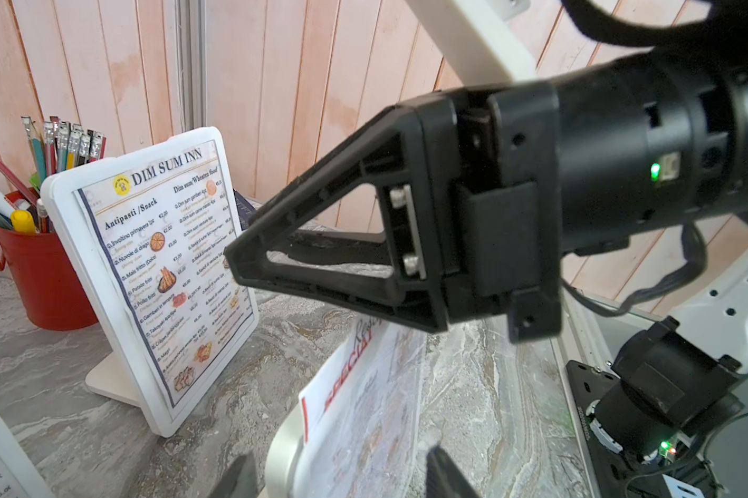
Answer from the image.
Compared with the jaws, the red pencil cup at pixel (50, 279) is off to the left.
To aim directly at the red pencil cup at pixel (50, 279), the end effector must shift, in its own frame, down.
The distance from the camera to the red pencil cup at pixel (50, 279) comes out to 34.4 cm.
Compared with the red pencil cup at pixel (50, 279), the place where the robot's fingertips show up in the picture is lower.
